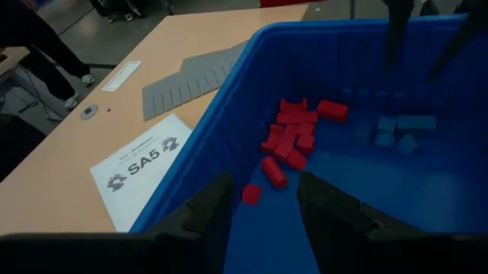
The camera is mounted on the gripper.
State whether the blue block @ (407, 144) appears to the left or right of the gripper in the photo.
right
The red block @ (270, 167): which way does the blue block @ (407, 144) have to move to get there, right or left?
left
